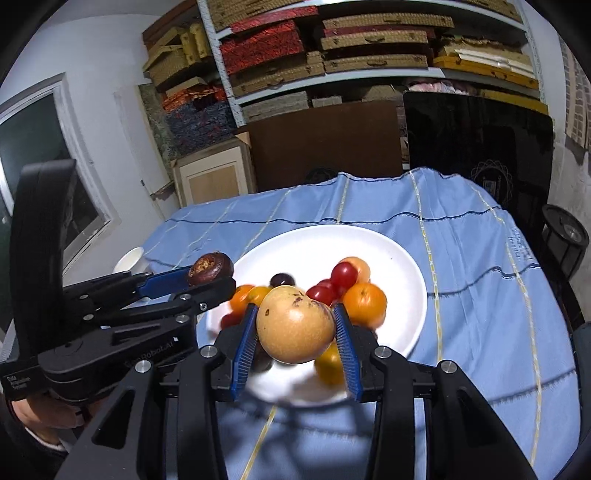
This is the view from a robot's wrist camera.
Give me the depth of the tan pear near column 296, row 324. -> 10.2 centimetres.
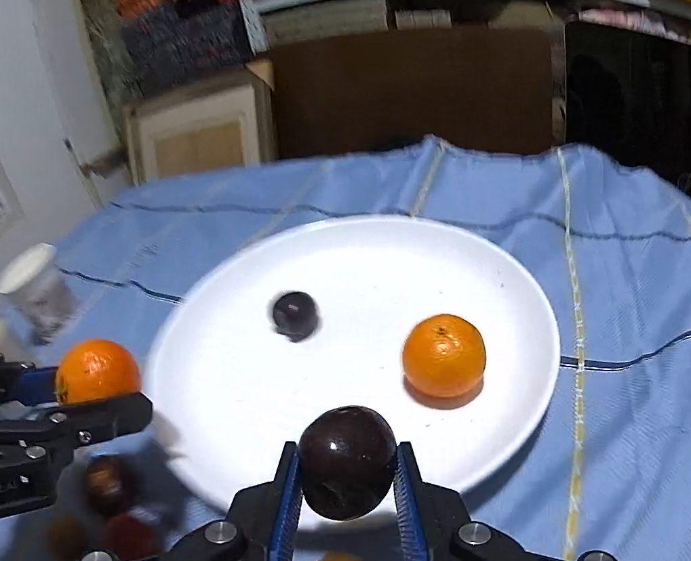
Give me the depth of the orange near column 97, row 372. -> 15.7 centimetres.
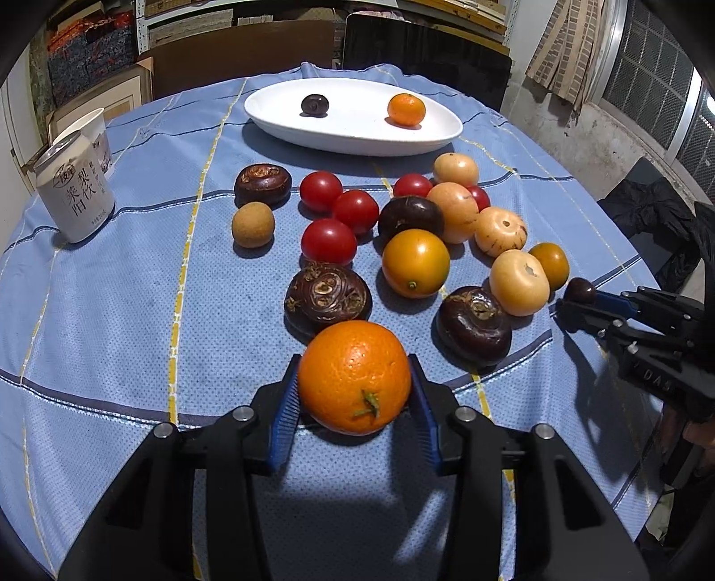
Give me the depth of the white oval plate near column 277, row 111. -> 27.7 centimetres.
